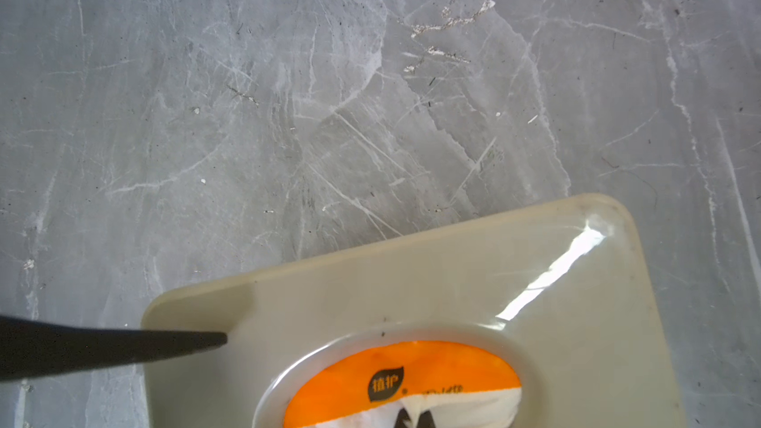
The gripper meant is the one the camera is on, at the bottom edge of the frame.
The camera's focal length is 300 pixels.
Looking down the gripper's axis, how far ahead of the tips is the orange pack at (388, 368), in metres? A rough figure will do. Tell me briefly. It's 0.02 m.
